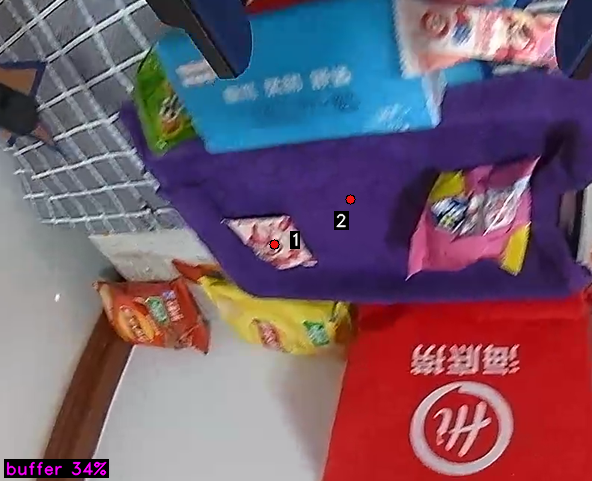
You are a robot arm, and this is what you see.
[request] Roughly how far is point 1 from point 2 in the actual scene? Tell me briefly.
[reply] The distance of point 1 from point 2 is about 0.087 m.
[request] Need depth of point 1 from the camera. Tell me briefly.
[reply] In camera coordinates, point 1 has a depth of 0.426 m.
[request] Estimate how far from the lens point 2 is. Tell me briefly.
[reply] The z-distance from the camera to point 2 is 0.382 m.
